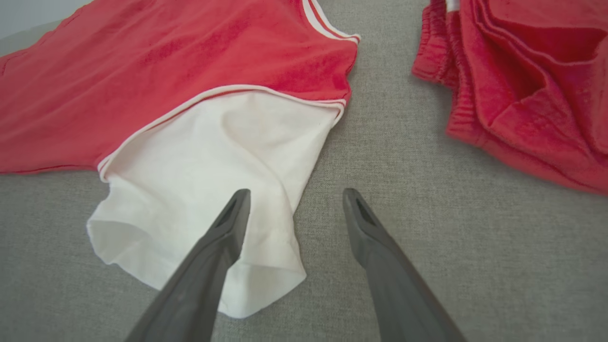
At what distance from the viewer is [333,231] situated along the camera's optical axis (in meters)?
0.12

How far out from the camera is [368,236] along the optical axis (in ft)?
0.27

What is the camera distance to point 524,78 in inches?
3.89

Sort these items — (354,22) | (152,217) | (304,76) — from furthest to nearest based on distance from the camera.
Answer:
(354,22), (304,76), (152,217)

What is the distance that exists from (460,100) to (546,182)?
0.06 meters

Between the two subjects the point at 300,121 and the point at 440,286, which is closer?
the point at 440,286

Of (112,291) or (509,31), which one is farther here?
(112,291)

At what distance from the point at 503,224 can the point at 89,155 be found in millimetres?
258

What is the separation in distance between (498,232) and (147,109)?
0.756 feet

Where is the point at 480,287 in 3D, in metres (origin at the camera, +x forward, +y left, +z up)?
(0.099, -0.079, -0.052)

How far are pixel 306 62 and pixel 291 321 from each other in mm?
152

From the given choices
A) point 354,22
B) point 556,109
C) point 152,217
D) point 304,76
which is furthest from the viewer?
point 354,22

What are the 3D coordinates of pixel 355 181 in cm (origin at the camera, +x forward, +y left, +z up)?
(13.2, -3.0, -0.7)

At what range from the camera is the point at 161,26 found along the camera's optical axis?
0.23 metres

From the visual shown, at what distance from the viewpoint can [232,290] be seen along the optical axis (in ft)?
0.36

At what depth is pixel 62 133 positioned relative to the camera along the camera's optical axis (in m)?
0.18

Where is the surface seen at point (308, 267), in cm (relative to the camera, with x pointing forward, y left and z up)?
(11.6, -0.4, -4.9)

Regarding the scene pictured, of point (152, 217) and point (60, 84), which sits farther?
point (60, 84)

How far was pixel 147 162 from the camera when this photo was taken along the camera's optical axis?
0.451 feet

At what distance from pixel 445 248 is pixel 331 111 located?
0.09 m

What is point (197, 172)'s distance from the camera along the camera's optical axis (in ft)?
0.43

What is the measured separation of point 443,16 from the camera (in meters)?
0.14

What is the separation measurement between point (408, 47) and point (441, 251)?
0.15 meters
